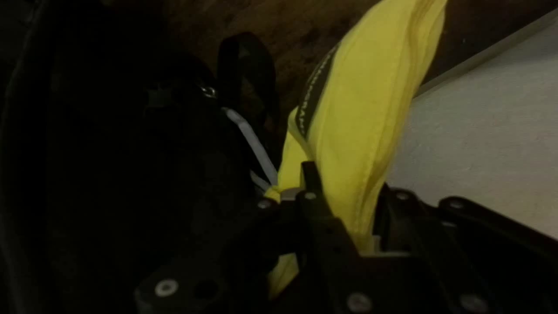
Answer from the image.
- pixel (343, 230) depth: 9.8 cm
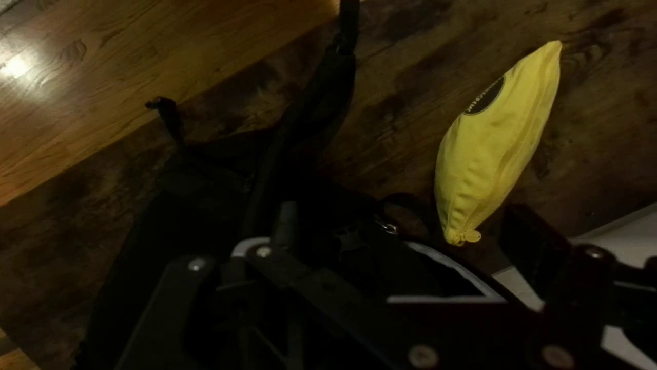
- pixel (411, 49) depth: 38.5 cm
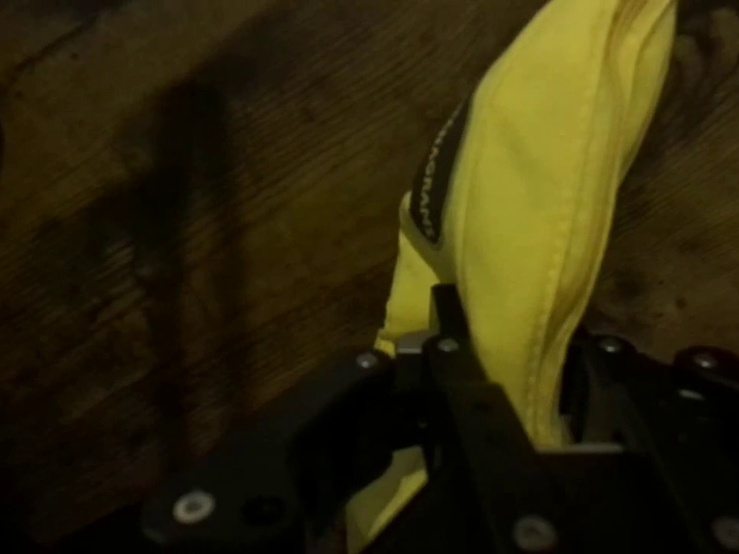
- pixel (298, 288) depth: 20.7 cm
